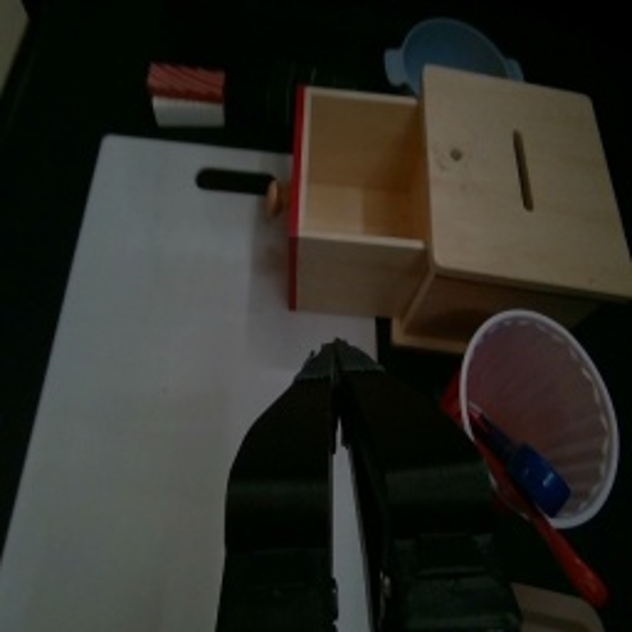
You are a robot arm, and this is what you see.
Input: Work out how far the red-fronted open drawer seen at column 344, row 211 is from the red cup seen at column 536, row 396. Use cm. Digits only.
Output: 22.0
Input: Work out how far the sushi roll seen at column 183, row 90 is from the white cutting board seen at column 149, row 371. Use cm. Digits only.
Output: 22.5
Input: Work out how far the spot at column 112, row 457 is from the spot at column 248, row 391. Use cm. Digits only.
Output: 11.1
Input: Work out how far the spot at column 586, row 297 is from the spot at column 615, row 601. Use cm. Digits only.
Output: 19.3
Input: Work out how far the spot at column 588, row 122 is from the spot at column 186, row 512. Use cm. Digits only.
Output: 41.9
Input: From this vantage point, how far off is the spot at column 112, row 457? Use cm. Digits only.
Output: 30.0
